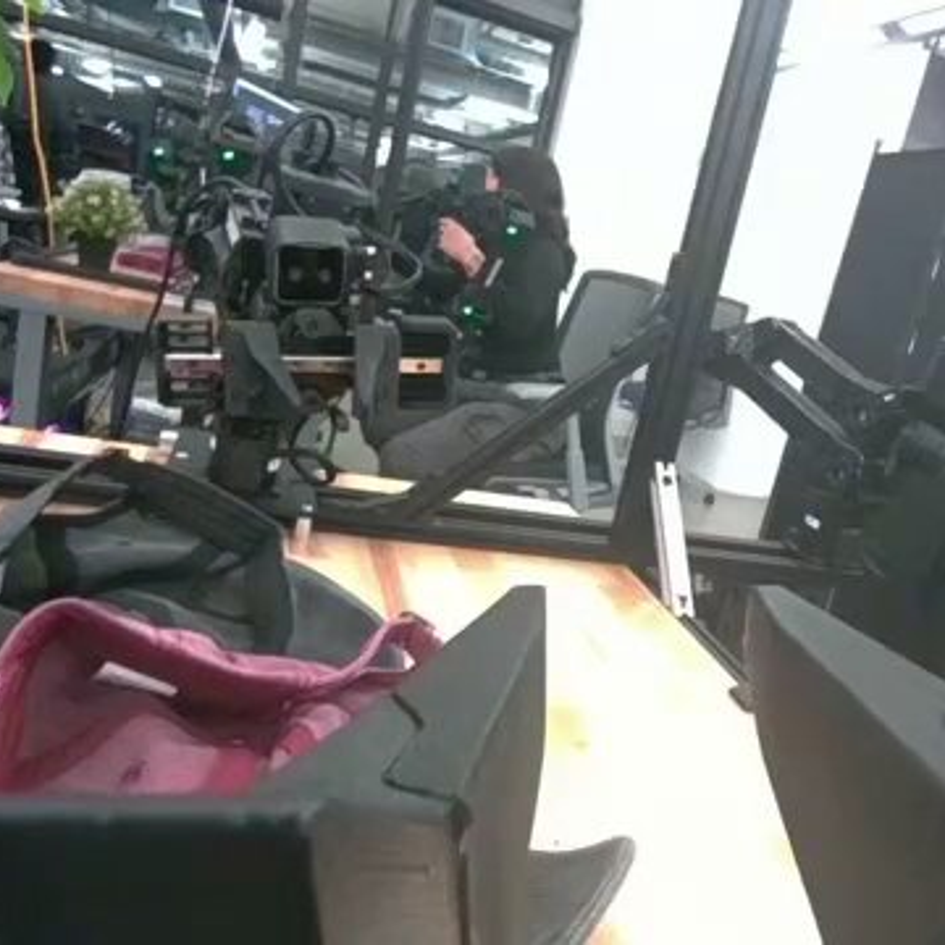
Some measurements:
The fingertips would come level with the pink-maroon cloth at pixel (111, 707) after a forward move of 19.6 cm.
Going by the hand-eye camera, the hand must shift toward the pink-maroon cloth down.
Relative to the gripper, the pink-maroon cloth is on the left.
